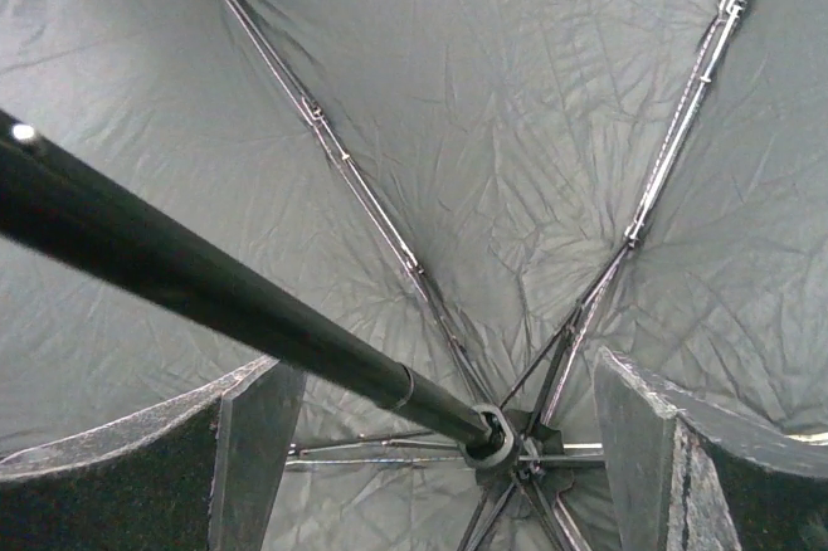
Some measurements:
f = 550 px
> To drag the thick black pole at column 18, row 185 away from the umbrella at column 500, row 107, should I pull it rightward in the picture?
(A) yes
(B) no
B
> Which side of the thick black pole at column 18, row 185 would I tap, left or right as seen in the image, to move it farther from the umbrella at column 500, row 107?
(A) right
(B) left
A
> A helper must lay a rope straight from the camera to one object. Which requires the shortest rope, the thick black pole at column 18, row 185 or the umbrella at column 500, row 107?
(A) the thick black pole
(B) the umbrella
A
